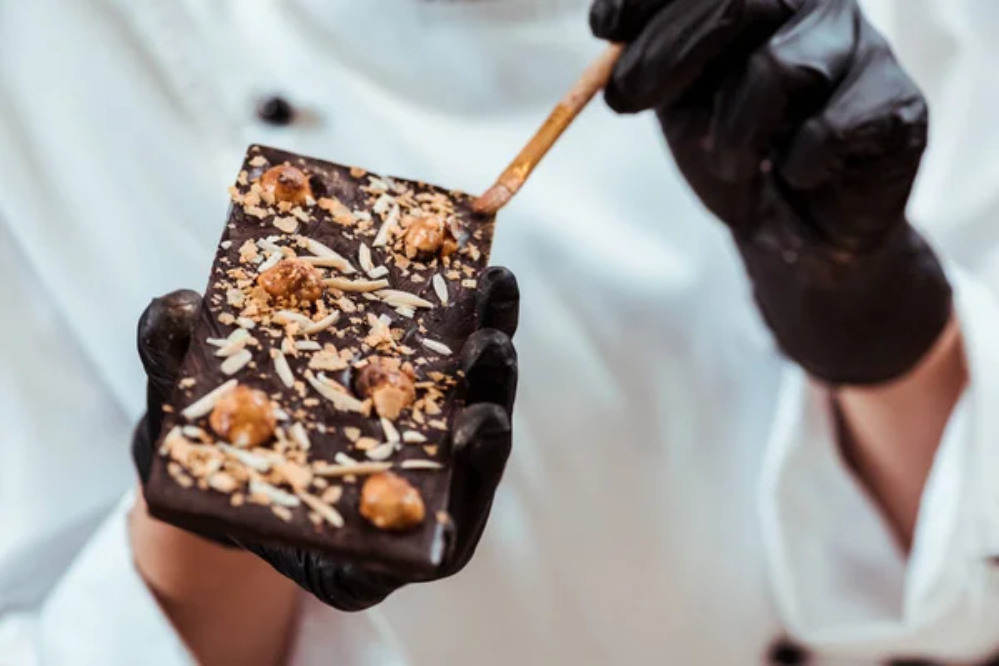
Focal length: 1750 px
camera to the whole hazelnut near x=243, y=417 distance pls
A: 59.2 cm
B: 27.9 cm
C: 13.2 cm
D: 6.2 cm
Answer: A
What does the whole hazelnut near x=243, y=417 measure across?
Answer: 2.0 cm
